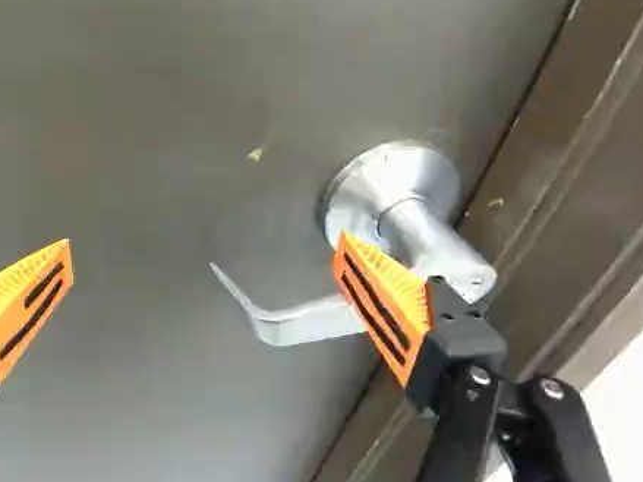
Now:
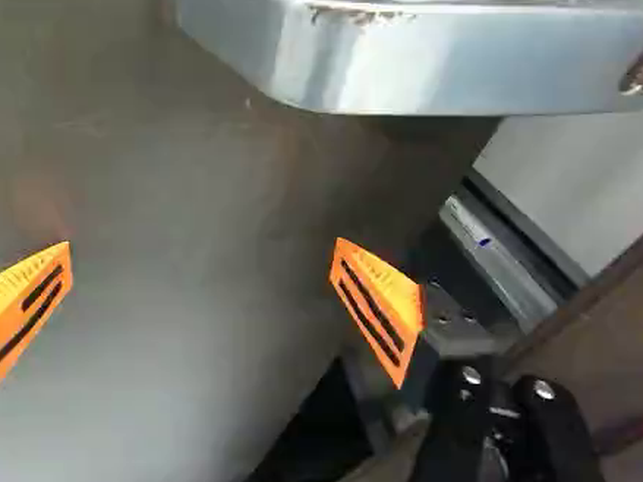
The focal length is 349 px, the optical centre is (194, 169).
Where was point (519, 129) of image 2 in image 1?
hidden
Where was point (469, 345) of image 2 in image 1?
on the gripper
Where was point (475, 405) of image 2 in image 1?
on the gripper
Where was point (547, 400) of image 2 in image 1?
on the gripper
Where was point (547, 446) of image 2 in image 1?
on the gripper
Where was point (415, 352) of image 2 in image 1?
on the gripper
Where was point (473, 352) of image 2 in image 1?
on the gripper
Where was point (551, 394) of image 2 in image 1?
on the gripper
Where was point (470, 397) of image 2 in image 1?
on the gripper
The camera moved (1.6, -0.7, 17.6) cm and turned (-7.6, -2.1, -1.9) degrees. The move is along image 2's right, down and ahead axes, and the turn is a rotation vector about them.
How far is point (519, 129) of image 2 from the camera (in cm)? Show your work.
Match in image 1: hidden, so can't triangulate
Depth: about 48.3 cm
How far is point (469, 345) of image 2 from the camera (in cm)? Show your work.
Match in image 1: it moves with the camera, so can't triangulate
Depth: about 11.6 cm
